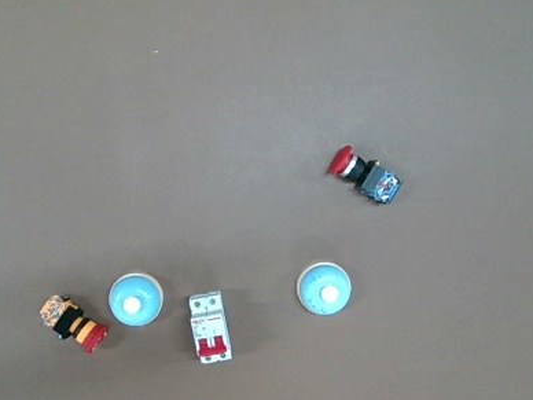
1. How wide is the white circuit breaker, for grasping purposes? [mm] Roughly is fine. Just the number.
38
2. How long is the white circuit breaker at its longest point? [mm] Roughly is fine. Just the number.
75
3. Camera distance of the white circuit breaker? [mm] Roughly is fine. Just the number.
606
